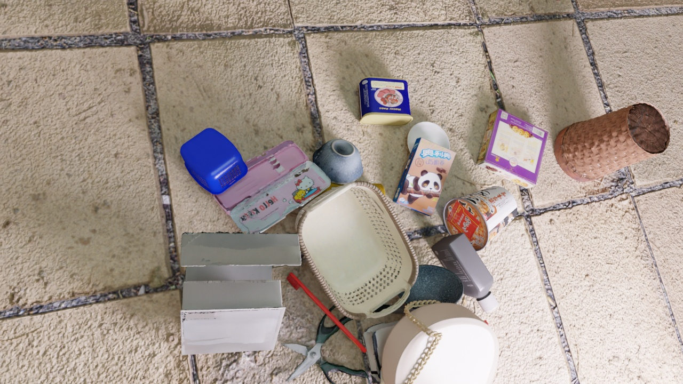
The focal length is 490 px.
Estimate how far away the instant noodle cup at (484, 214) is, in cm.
106.5
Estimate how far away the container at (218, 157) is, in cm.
93.2
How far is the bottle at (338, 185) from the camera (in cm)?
101.0
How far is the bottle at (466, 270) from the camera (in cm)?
103.7
